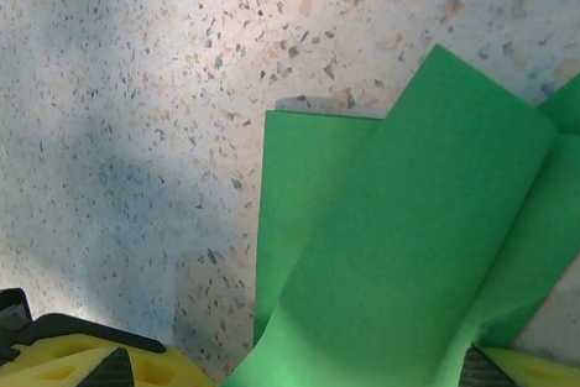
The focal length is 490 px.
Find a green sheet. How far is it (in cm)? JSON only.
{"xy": [419, 230], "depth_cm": 8.4}
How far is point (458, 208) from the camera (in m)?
0.081
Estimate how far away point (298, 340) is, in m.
0.102
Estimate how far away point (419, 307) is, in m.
0.088
